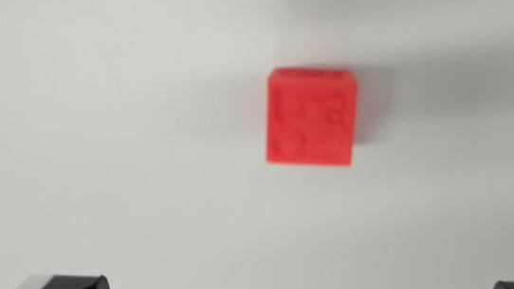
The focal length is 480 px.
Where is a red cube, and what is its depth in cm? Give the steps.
Pixel: (310, 101)
Endpoints: (267, 115), (353, 118)
Span in pixels = sqrt((353 - 267)^2 + (118 - 115)^2) = 86 px
Real span ≈ 5.2 cm
Distance from the camera = focal length * real span / span in pixels = 480 * 5.2 / 86 = 29.0 cm
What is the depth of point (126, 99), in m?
0.343
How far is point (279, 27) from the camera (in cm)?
32.8
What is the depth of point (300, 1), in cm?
32.3
